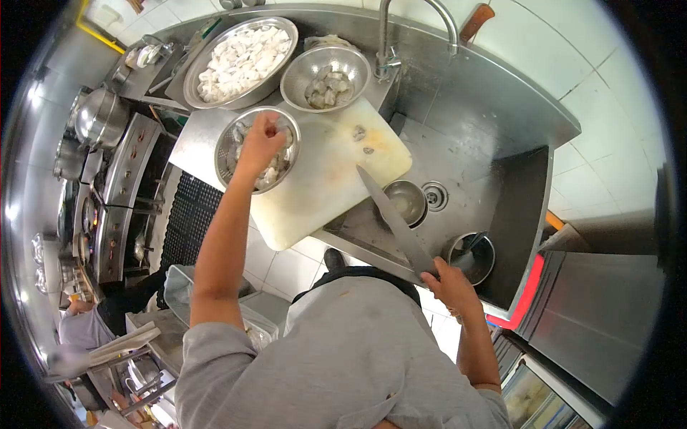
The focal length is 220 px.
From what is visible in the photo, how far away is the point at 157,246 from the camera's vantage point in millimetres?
1556

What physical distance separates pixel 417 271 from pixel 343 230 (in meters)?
0.392

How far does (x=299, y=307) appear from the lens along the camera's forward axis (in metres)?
0.470

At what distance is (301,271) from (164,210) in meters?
1.402

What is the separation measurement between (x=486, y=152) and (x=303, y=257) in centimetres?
116.8

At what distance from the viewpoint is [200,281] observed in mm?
266

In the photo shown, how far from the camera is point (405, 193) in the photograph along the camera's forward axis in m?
0.742

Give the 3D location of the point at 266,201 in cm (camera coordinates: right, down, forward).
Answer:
(-16.6, -3.9, 50.9)

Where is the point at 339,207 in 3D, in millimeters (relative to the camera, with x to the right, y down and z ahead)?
(8, -22, 478)

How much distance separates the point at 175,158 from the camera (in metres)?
0.583

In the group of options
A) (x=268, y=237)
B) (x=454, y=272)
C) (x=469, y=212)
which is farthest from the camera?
(x=469, y=212)

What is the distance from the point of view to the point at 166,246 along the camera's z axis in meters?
1.528

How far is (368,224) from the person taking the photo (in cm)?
77.9

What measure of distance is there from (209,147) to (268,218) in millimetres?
331

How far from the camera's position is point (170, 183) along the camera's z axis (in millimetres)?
1515

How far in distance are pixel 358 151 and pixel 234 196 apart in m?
0.288

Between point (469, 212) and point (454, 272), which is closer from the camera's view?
point (454, 272)

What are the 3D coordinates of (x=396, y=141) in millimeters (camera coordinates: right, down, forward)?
(139, -175, 473)

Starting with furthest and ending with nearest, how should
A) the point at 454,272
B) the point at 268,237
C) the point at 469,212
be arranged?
the point at 469,212
the point at 268,237
the point at 454,272

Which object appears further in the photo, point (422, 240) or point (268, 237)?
point (422, 240)

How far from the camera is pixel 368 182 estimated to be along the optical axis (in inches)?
18.16

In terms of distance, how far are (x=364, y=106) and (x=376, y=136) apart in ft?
0.287
